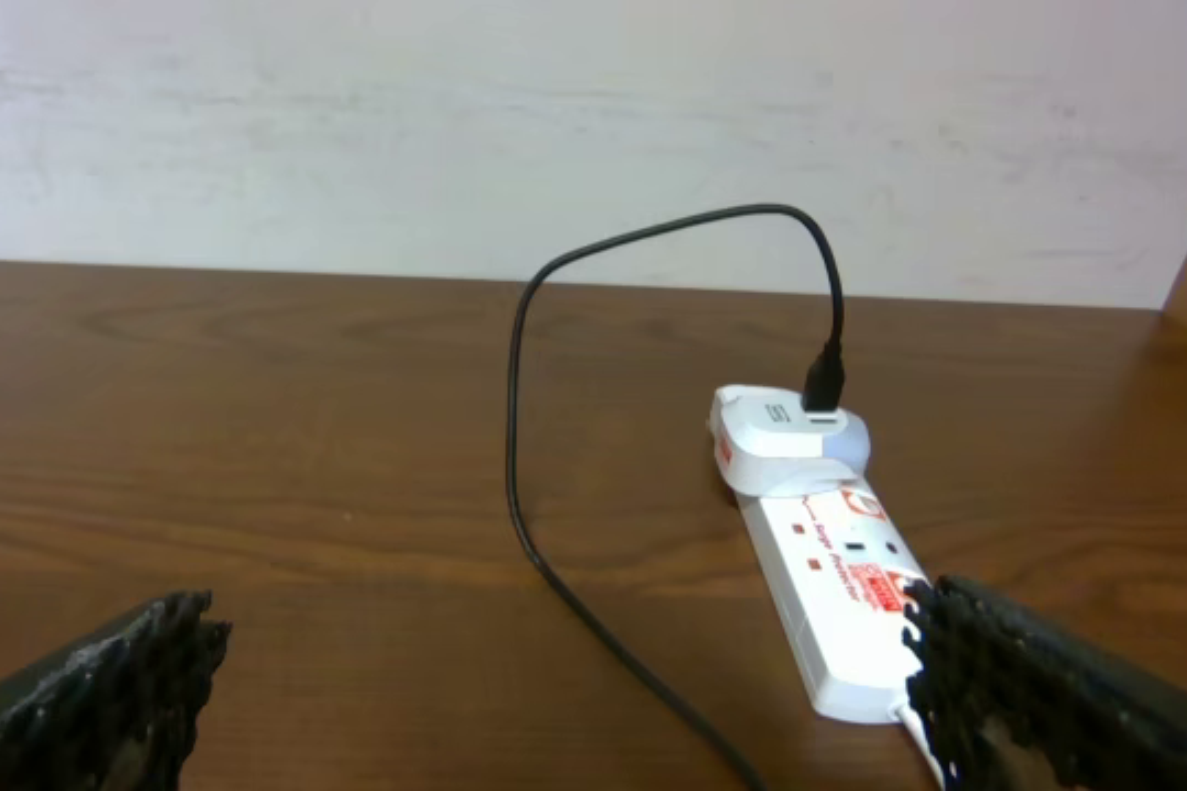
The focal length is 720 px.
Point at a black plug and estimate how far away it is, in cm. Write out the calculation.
Position in the image: (823, 392)
Endpoints: (817, 412), (834, 343)
Size in the image = sqrt((834 - 817)^2 + (412 - 343)^2) = 71 px
Real size ≈ 3.4 cm
Depth = focal length * real size / size in the image = 720 * 3.4 / 71 = 34.5 cm
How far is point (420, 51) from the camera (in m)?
0.530
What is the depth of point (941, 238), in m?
0.604
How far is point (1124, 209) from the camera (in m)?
0.591
